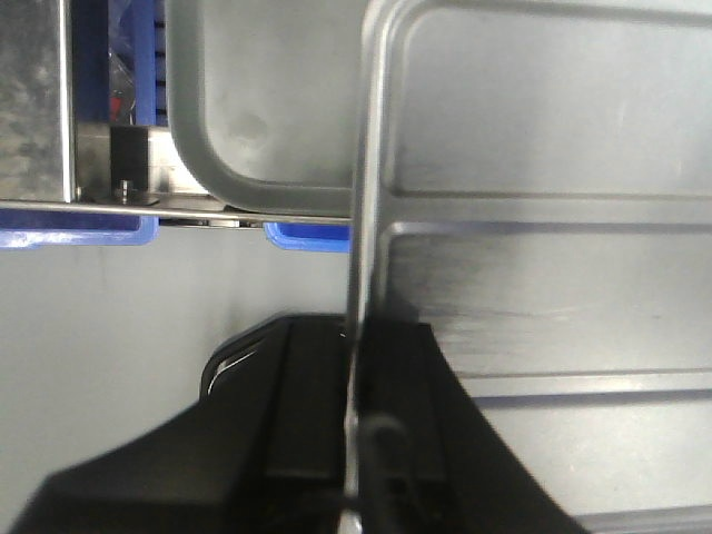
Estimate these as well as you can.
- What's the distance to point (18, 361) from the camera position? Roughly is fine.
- Around 104 centimeters.
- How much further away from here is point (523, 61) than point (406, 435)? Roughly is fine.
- Around 5 centimeters.
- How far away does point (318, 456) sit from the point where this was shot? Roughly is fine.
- Around 8 centimeters.
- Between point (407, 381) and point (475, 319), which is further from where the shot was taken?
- Point (475, 319).
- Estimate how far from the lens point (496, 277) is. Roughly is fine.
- Around 14 centimeters.
